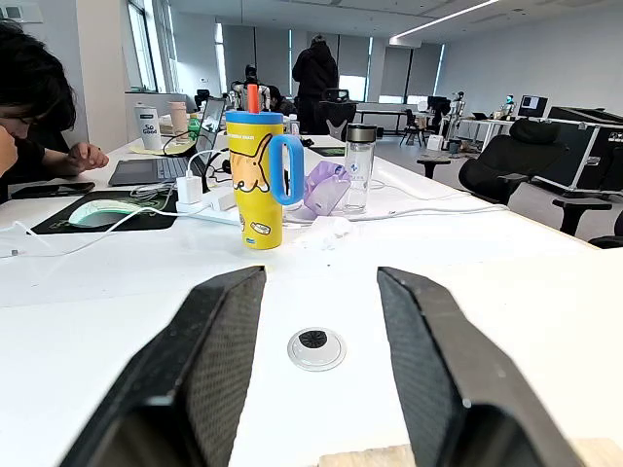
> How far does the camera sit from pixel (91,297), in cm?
34.4
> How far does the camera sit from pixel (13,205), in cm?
59.8
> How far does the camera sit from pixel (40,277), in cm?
37.5
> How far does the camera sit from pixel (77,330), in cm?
29.5
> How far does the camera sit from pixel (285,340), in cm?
29.3
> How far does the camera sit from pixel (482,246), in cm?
49.8
